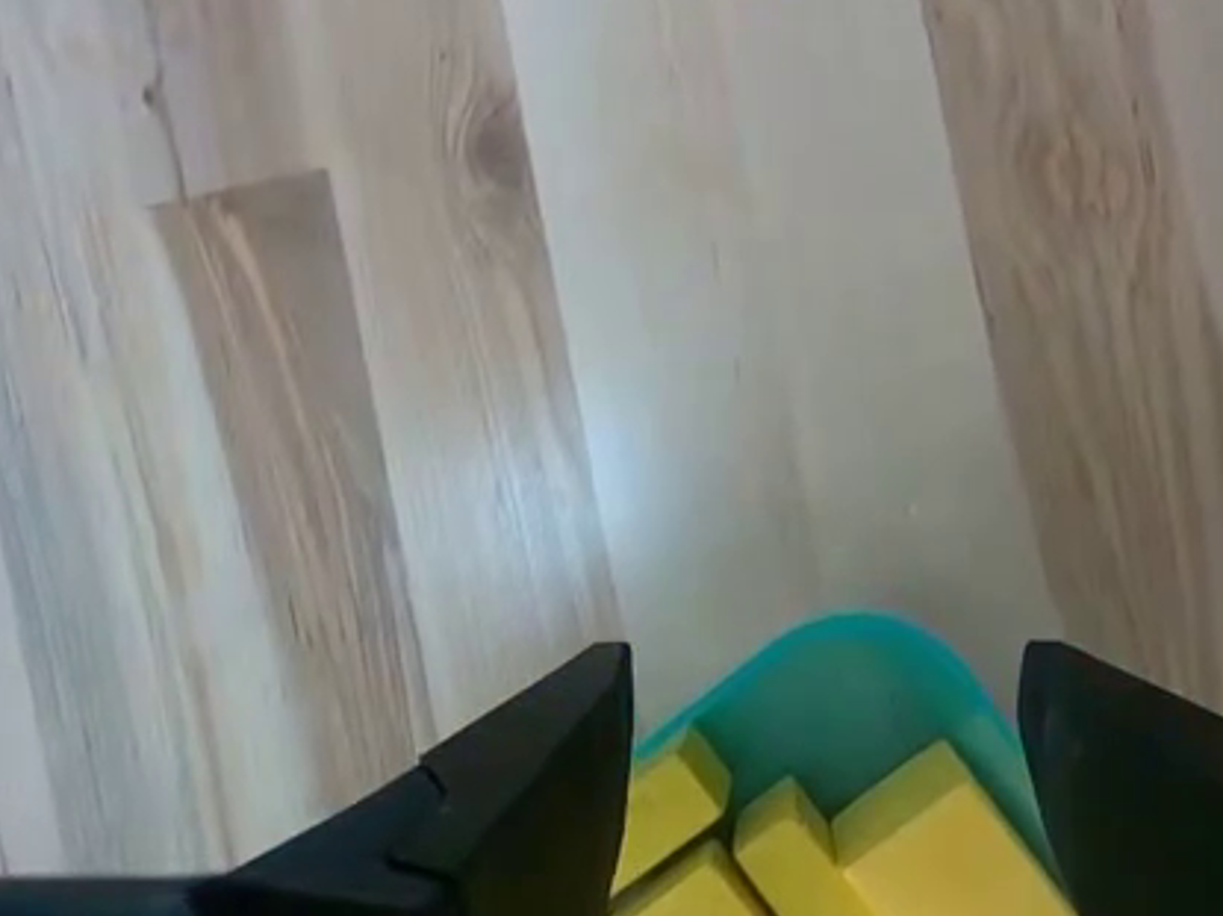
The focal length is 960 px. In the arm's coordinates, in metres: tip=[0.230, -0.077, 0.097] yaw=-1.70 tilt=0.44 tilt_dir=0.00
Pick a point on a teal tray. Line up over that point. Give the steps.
Teal tray: at (856, 690)
Where the gripper would land: (818, 648)
Gap right in the image ≈ 0.008 m
Gap up in the image ≈ -0.009 m
Image right, in the arm's axes = (cos(yaw), sin(yaw)) = (cos(-1.70), sin(-1.70)) = (-0.129, -0.992)
Image up, in the arm's axes = (-sin(yaw), cos(yaw)) = (0.992, -0.129)
Move = gap right × image right + gap up × image up = 0.008 × (-0.129, -0.992) + (-0.009) × (0.992, -0.129) = (-0.010, -0.007) m
Target = tip + move = (0.230, -0.077) + (-0.010, -0.007) = (0.220, -0.084) m
Distance to move = √((-0.010)² + (-0.007)²) = 0.012 m
Lined up before the move (within 0.02 m)? 0.012 < 0.02, so yes
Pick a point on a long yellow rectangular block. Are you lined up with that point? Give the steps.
Long yellow rectangular block: at (782, 837)
Where the gripper would land: (818, 648)
Gap right in the image ≈ -0.008 m
Gap up in the image ≈ -0.033 m
Image right, in the arm's axes = (cos(yaw), sin(yaw)) = (cos(-1.70), sin(-1.70)) = (-0.129, -0.992)
Image up, in the arm's axes = (-sin(yaw), cos(yaw)) = (0.992, -0.129)
Move = gap right × image right + gap up × image up = -0.008 × (-0.129, -0.992) + (-0.033) × (0.992, -0.129) = (-0.032, 0.012) m
Target = tip + move = (0.230, -0.077) + (-0.032, 0.012) = (0.198, -0.065) m
Distance to move = √((-0.032)² + 0.012²) = 0.034 m
Lined up (within 0.02 m)? 0.034 ≥ 0.02, so no
